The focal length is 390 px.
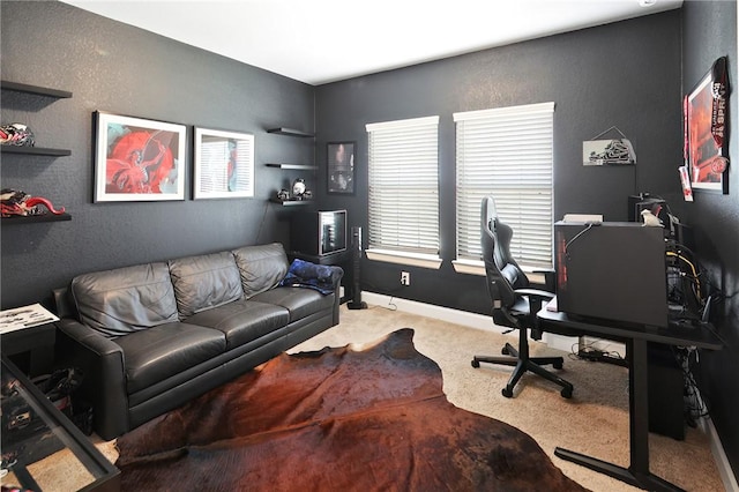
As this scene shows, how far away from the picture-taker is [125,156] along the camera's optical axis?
10.3ft

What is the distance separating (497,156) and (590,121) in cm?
83

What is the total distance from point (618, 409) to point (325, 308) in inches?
98.0

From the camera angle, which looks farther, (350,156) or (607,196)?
(350,156)

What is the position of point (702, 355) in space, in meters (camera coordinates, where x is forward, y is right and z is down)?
(2.40, 2.06, 0.68)

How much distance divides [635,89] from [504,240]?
1600 millimetres

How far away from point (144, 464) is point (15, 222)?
67.9 inches

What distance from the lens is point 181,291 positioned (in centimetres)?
320

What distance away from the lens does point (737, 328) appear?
1.79 m

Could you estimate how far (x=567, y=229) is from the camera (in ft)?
6.25

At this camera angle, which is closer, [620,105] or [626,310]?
[626,310]

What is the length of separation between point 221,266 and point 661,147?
3.81m

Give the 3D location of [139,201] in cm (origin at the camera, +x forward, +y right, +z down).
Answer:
(329, -195, -38)

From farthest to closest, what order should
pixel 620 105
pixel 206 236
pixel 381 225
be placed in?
pixel 381 225 > pixel 206 236 > pixel 620 105

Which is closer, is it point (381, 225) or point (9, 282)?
point (9, 282)

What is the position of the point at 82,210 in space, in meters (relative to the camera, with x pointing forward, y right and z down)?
(2.95, -2.19, -0.27)

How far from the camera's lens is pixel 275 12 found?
300 centimetres

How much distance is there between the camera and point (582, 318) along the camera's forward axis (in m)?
1.95

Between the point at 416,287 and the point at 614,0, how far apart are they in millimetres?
3051

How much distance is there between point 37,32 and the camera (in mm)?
2674

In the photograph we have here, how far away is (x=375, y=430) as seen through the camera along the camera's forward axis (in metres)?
2.26

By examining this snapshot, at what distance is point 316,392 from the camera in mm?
2674

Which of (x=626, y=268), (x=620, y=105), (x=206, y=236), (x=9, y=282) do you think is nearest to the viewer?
(x=626, y=268)
